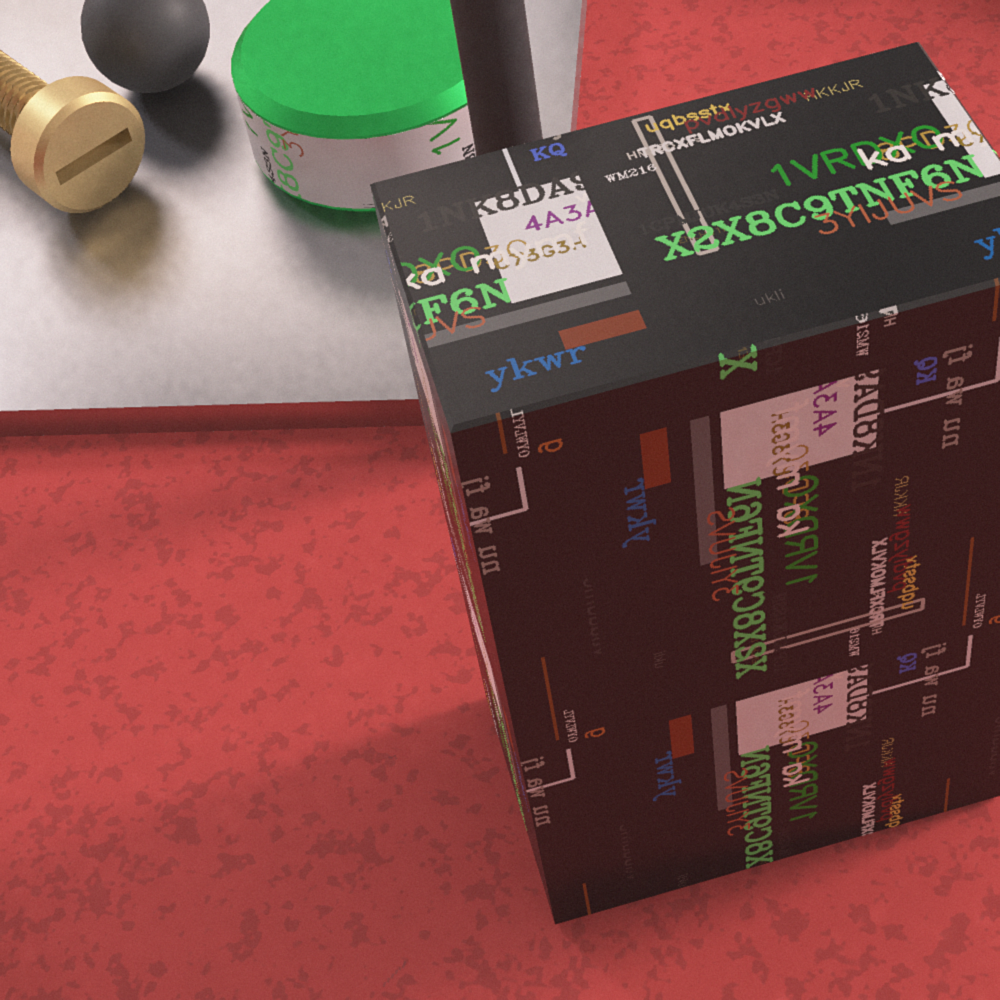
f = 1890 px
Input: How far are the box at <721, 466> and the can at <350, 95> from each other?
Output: Approximately 10.2 in
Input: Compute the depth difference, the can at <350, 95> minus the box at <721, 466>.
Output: Approximately 8.7 in
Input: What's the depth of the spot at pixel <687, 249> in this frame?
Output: Approximately 12.1 in
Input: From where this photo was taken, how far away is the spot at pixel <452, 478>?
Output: Approximately 12.6 in
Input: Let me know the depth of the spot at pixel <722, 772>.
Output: Approximately 14.8 in
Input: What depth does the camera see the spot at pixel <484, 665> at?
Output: Approximately 15.9 in
